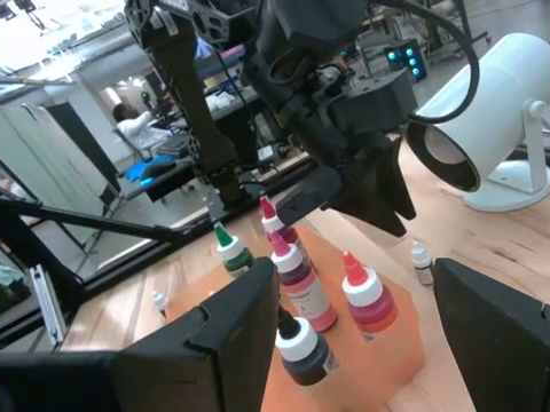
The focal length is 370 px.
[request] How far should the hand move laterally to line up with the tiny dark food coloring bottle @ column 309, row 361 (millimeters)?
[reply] Left 19 mm.
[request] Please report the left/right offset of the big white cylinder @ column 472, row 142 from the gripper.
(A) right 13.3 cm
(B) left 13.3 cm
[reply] (A) right 13.3 cm
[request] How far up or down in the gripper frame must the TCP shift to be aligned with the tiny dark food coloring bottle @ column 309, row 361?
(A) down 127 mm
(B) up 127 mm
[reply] (A) down 127 mm
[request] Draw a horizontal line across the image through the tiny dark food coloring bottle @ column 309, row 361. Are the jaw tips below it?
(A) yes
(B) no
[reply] (B) no
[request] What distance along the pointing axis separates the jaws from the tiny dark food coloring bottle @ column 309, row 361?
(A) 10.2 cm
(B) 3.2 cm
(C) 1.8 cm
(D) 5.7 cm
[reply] (A) 10.2 cm
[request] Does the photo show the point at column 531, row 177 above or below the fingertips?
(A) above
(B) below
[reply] (A) above
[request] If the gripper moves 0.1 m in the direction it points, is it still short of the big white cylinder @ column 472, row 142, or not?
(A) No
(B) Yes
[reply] (B) Yes
